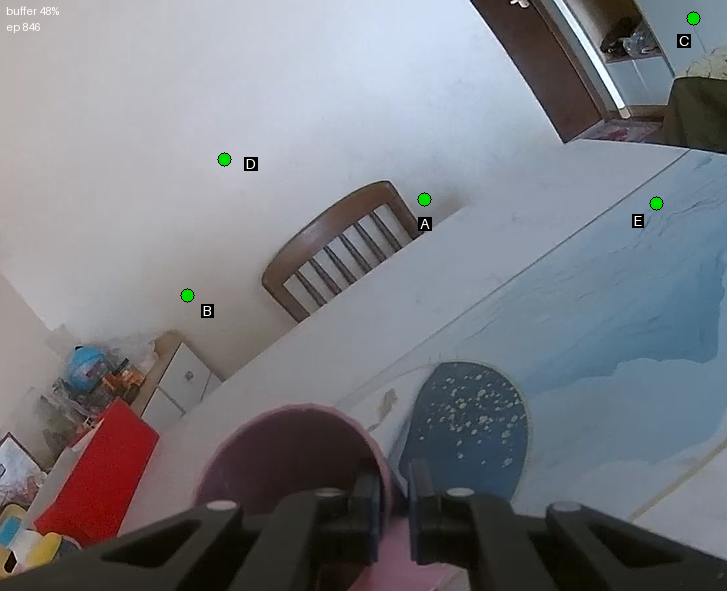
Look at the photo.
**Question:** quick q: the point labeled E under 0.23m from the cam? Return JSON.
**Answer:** {"value": false}

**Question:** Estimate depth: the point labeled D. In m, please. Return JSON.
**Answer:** {"value_m": 1.30}

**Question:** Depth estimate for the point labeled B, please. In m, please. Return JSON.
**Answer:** {"value_m": 1.41}

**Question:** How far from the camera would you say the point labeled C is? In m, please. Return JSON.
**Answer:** {"value_m": 1.59}

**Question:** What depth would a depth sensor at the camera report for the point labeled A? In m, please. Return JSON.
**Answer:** {"value_m": 1.39}

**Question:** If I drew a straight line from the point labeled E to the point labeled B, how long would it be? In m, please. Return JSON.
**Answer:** {"value_m": 1.29}

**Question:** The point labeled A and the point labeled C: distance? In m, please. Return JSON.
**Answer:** {"value_m": 1.66}

